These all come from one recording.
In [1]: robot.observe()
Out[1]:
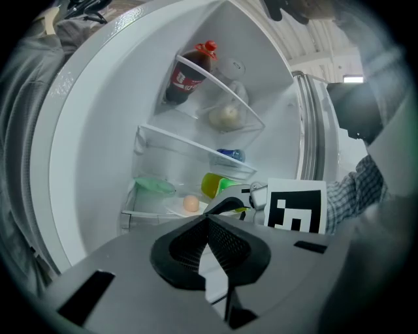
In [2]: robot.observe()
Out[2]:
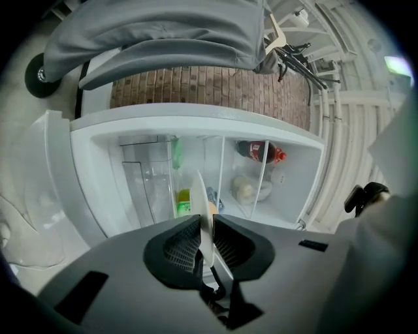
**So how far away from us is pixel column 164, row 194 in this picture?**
11.4 inches

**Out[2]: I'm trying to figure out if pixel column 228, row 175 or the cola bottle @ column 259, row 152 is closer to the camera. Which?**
the cola bottle @ column 259, row 152

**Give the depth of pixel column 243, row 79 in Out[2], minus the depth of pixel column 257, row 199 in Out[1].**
22.4 inches

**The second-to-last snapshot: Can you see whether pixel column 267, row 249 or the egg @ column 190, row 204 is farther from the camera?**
the egg @ column 190, row 204

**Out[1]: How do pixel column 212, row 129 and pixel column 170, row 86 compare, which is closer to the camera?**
pixel column 170, row 86

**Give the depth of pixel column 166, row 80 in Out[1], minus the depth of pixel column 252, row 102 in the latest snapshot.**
-20.0 inches

